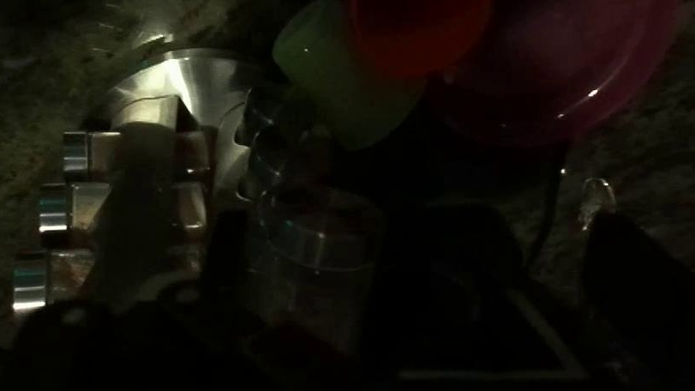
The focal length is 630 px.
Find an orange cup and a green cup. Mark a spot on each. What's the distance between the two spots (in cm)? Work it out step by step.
Orange cup: pixel (416, 2), depth: about 34.3 cm
Green cup: pixel (344, 75), depth: about 37.5 cm
Offset in the image plane: about 5.1 cm
Depth offset = 37.5 - 34.3 = 3.2 cm
Straight-line distance = sqrt(offset in the image plane^2 + depth offset^2) = sqrt(5.1^2 + 3.2^2) = 6.0 cm
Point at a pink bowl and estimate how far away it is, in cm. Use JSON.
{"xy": [588, 33], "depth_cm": 45.8}
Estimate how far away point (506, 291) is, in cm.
53.9
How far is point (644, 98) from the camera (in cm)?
51.5
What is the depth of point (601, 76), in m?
0.470
